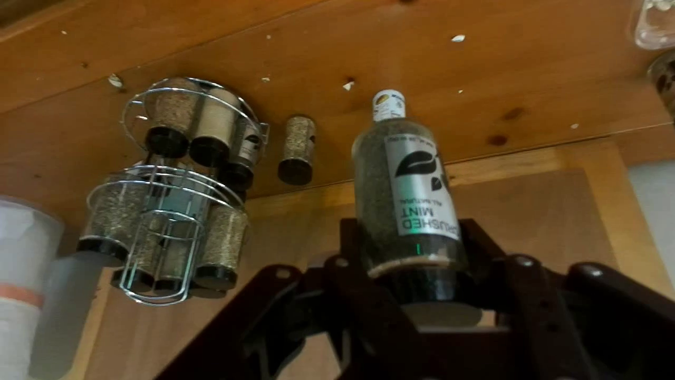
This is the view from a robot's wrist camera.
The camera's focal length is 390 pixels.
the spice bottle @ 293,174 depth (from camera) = 19 inches
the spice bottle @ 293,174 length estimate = 4 inches
